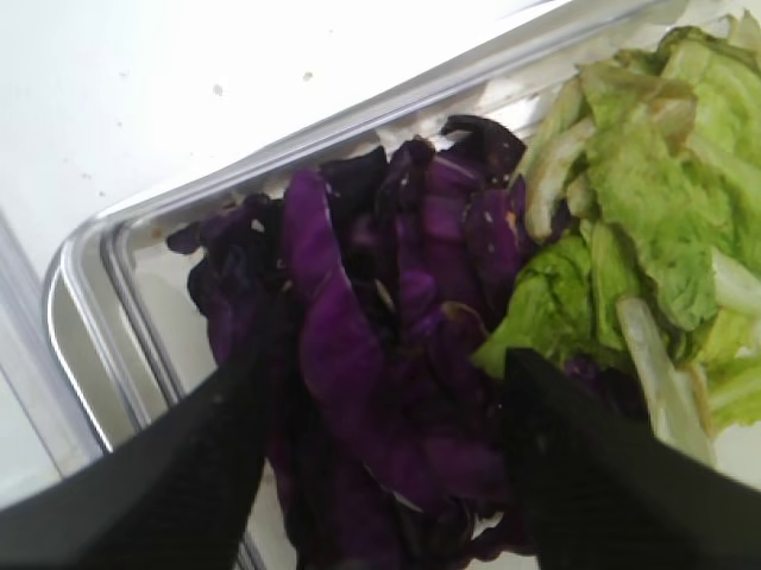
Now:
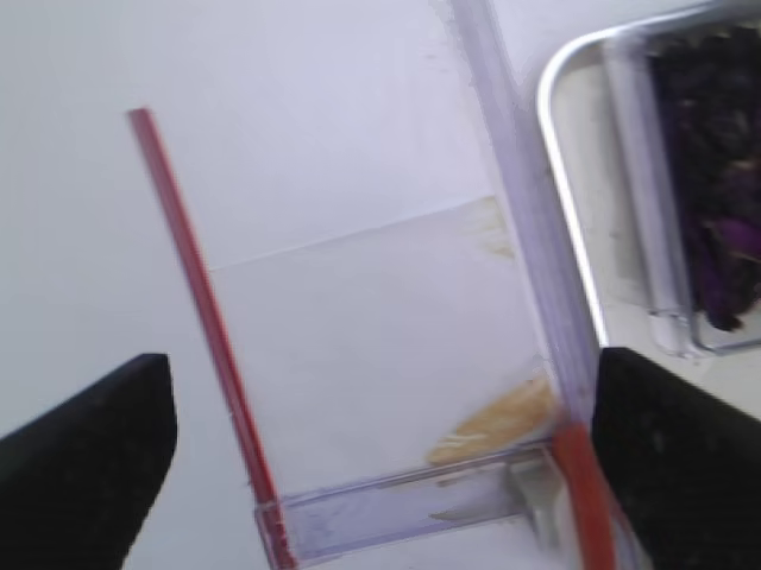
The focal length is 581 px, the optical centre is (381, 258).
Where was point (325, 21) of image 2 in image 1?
out of view
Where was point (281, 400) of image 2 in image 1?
out of view
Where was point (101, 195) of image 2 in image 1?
out of view
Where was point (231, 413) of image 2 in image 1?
out of view
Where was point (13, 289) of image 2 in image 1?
out of view
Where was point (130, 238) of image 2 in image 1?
out of view
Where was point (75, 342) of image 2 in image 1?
out of view
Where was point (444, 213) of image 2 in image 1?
out of view
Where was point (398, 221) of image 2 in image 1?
out of view
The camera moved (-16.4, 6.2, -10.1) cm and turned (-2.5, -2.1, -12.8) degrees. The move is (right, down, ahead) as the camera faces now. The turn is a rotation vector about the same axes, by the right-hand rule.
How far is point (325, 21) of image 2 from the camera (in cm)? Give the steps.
Same point in image 1: out of view, so can't triangulate
Depth ≈ 27.6 cm
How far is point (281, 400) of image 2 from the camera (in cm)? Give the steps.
Same point in image 1: out of view, so can't triangulate
Depth ≈ 30.3 cm
